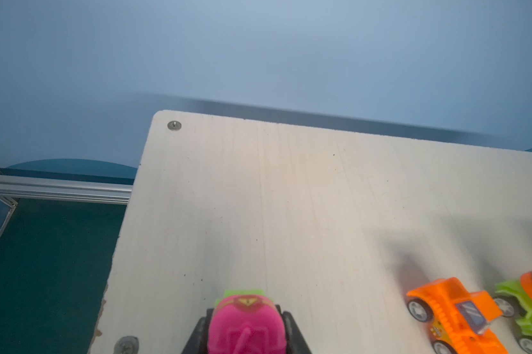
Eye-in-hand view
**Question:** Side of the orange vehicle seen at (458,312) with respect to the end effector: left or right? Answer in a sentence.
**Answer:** The orange vehicle seen at (458,312) is positioned to the gripper's right.

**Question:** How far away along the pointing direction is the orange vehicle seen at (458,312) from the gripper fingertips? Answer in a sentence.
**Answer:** The orange vehicle seen at (458,312) lies ahead of the gripper tips, along the gripper axis, by 0.7 inches.

